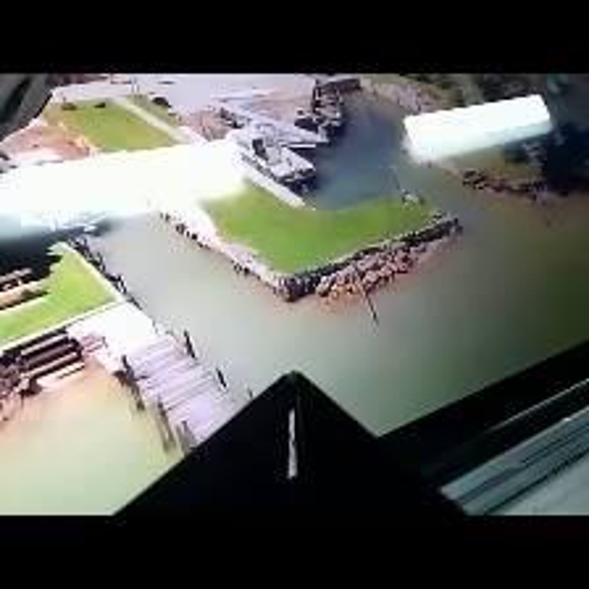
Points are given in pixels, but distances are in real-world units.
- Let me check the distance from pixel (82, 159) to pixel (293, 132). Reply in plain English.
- 7.0in
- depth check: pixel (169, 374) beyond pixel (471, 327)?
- No.
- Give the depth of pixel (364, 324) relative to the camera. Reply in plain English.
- Pixel (364, 324) sits about 20.5in away.
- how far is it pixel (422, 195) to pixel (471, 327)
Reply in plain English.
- They're about 5.0in apart.
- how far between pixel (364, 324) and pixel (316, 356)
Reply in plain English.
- My estimate is 2.1in.
